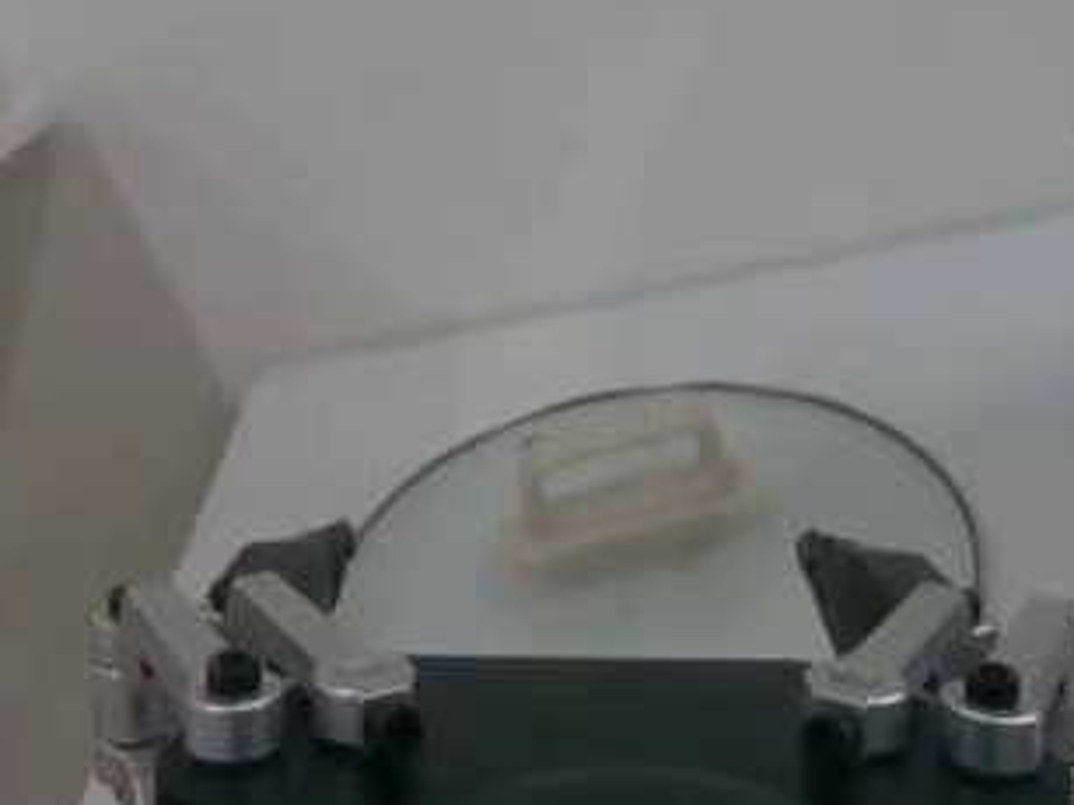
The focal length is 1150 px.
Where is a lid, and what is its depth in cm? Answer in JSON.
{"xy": [589, 537], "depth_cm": 47.8}
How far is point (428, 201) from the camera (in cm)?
71.5
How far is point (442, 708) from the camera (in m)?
0.155
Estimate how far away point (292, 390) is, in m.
0.719
